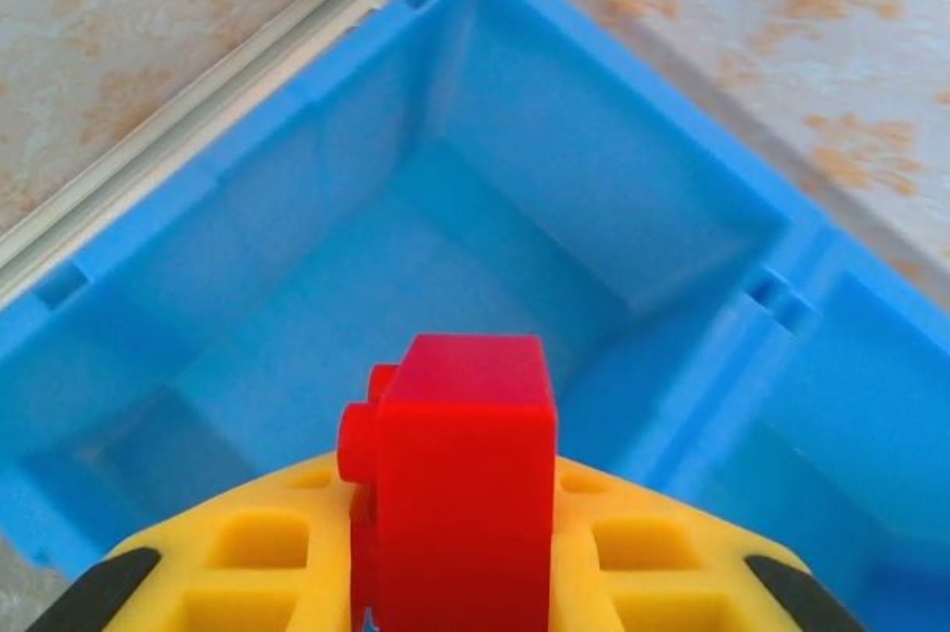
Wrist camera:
Of the two upright gridlines in a rule-of-thirds overlay, which one, right or left, is closer to the blue tray located at <639, 69>?
Answer:
right
I want a half-size crop that excludes the part of the blue tray located at <639, 69>. Which half do I discard, left or right?
Answer:
right
